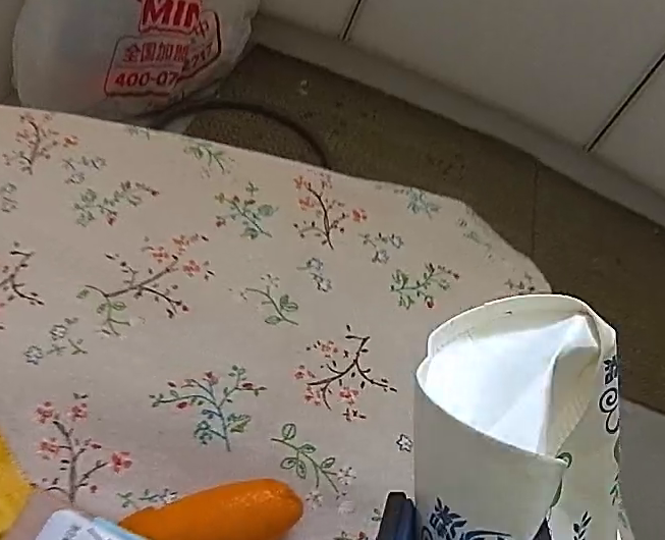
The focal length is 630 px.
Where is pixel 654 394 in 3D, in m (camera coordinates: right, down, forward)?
(0.429, 0.162, 0.753)

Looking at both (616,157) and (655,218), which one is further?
(655,218)

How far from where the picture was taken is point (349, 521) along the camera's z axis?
292 millimetres

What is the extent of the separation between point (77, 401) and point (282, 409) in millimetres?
107

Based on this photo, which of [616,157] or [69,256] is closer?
[69,256]

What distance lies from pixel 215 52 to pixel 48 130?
43.4 centimetres

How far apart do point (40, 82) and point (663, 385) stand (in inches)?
35.82

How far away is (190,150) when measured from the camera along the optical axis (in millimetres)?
415

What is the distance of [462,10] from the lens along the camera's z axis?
80.1 cm

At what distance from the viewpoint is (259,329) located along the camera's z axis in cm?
34.6

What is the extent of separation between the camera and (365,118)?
3.022 ft

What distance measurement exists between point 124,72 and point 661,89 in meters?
0.72

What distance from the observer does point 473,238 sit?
0.44 meters

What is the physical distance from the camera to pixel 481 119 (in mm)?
944

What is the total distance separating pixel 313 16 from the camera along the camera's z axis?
34.23 inches

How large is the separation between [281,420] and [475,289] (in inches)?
6.57

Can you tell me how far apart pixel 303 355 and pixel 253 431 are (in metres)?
0.06

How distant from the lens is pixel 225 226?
38.4 cm

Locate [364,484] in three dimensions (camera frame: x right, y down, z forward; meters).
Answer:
(0.014, 0.108, 0.306)

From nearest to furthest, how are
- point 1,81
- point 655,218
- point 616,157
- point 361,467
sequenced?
1. point 361,467
2. point 1,81
3. point 616,157
4. point 655,218

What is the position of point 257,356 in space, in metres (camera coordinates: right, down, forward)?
(-0.041, 0.045, 0.336)

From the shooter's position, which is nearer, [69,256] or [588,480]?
[588,480]

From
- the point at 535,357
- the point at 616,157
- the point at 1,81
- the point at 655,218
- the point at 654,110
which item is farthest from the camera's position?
the point at 655,218
